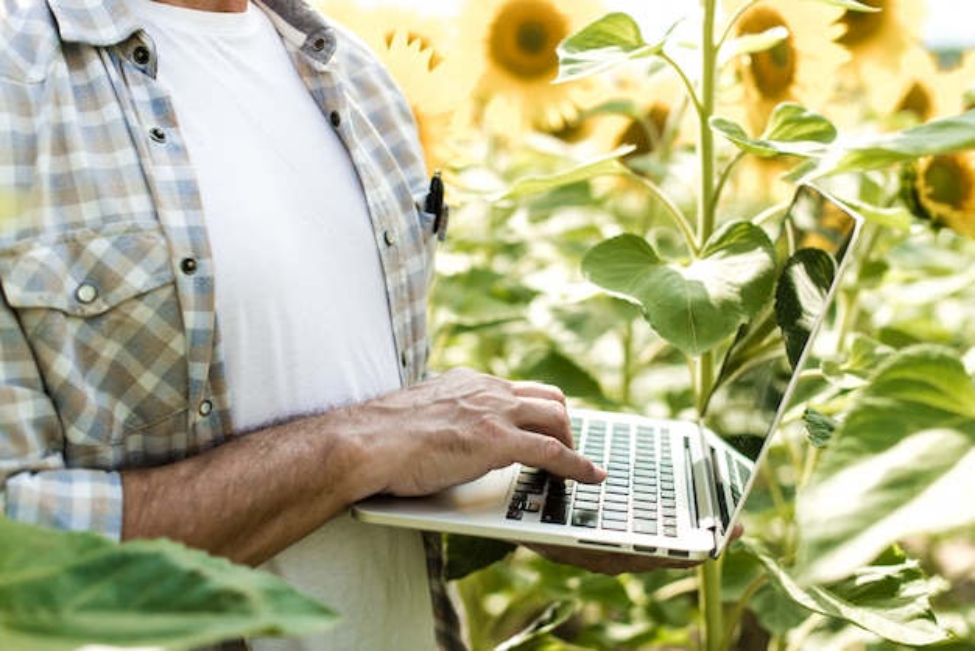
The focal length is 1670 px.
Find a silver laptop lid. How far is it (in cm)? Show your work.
Position in the image: (779, 335)
Edge pixels: (717, 553), (829, 195)
Span in the image = √((829 - 717)² + (553 - 195)²) = 375 px
Real span ≈ 24.6 cm
Distance = focal length · real span / span in the image = 1670 · 24.6 / 375 = 109.6 cm
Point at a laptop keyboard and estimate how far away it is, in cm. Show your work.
Position in the image: (620, 489)
Edge pixels: (511, 499), (673, 472)
Span in the image = √((673 - 511)² + (499 - 472)²) = 164 px
Real span ≈ 10.8 cm
Distance = focal length · real span / span in the image = 1670 · 10.8 / 164 = 110.0 cm
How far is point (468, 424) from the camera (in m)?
1.058
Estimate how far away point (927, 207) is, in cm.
138.4
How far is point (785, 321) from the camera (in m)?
1.079
